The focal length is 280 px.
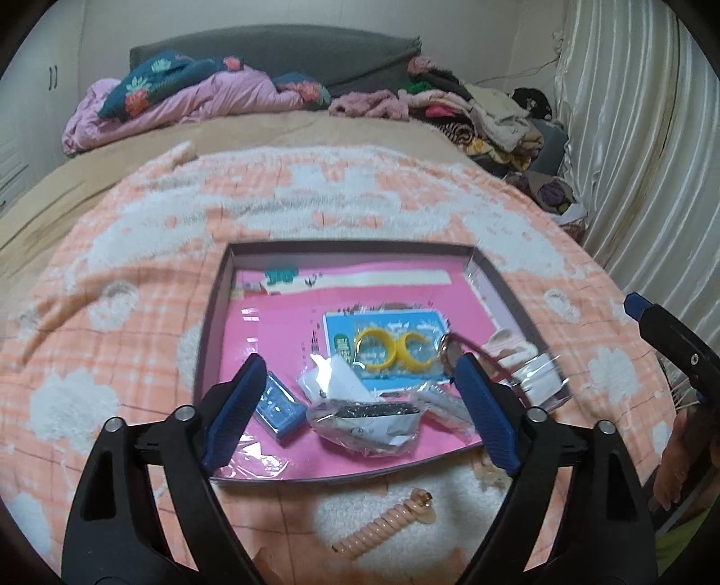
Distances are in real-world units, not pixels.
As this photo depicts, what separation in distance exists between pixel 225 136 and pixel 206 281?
29.75 inches

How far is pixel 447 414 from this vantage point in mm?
183

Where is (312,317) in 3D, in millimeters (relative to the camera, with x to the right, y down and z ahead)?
(-44, 29, 254)

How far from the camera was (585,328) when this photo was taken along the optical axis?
0.304 m

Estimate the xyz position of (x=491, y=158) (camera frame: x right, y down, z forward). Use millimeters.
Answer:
(812, -791, 1439)

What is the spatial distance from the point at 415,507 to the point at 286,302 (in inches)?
8.35

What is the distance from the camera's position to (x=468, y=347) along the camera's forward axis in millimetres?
221

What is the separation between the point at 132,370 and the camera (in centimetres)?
17.9

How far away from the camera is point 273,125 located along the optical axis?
0.891 m

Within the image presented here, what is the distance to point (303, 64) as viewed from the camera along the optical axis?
137.8 centimetres

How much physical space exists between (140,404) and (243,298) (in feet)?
0.482

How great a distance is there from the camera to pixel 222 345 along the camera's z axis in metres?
0.216

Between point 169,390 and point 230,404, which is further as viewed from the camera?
point 169,390

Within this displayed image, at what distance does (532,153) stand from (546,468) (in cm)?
196.8

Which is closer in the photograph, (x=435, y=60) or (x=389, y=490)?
(x=389, y=490)

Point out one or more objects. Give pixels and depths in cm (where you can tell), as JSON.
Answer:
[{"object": "curtain", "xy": [639, 158]}, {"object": "small blue box", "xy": [279, 407], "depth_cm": 16.7}, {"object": "pink floor", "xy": [279, 333], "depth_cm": 23.6}, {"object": "peach spiral hair tie", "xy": [387, 524]}]

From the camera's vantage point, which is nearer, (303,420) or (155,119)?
(303,420)

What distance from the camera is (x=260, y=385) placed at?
0.339 ft
